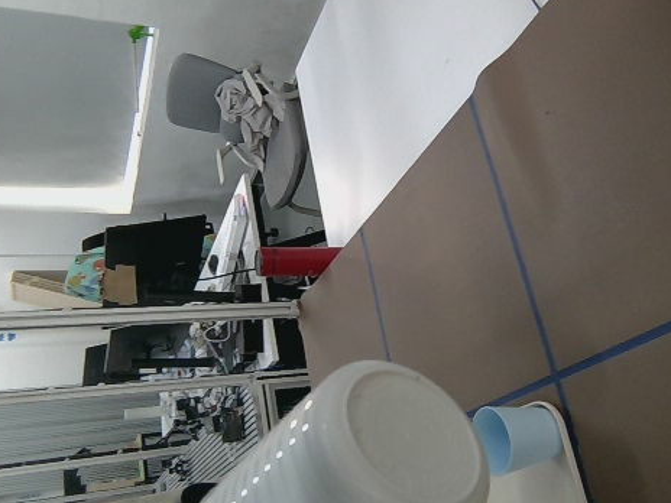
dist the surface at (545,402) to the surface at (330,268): 0.70m
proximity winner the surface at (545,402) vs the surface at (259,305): The surface at (545,402)
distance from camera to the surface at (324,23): 1.69m
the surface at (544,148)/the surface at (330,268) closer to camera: The surface at (544,148)
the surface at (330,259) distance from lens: 1.46m
